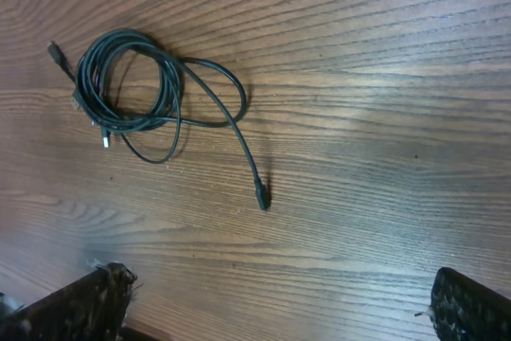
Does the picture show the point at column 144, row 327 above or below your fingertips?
below
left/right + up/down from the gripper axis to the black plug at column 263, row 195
left: 21 millimeters / down: 73 millimeters
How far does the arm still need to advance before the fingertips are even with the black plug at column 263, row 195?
184 millimeters
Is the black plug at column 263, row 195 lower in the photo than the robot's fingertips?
no
